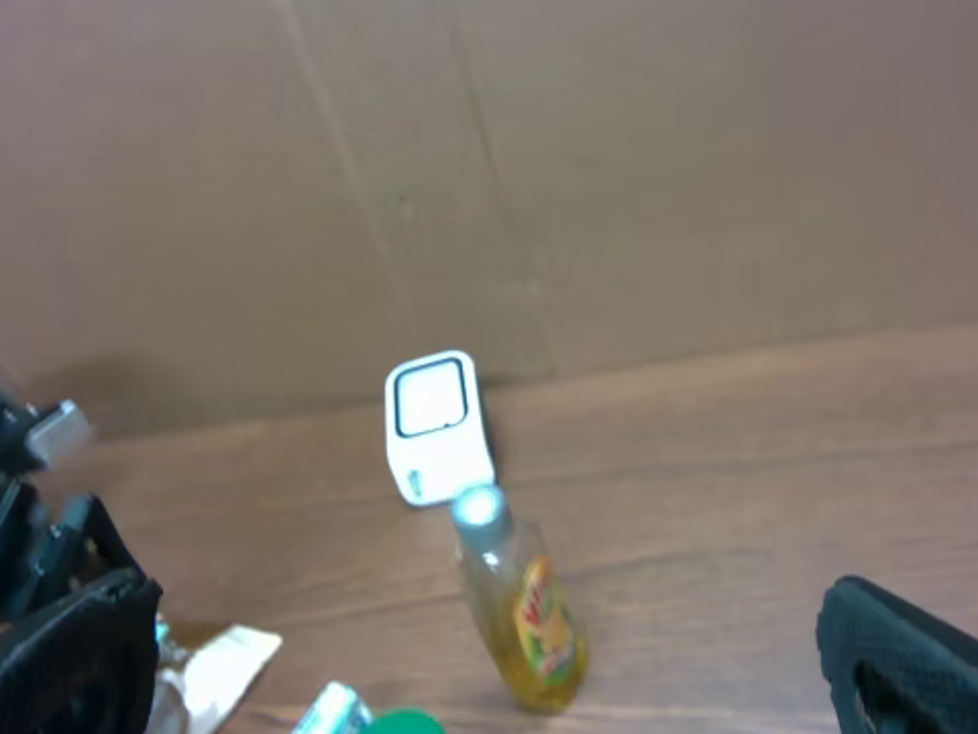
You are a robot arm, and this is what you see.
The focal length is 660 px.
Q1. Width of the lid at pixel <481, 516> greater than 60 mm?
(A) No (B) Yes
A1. (A)

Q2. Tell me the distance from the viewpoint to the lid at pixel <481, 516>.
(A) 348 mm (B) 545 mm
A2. (A)

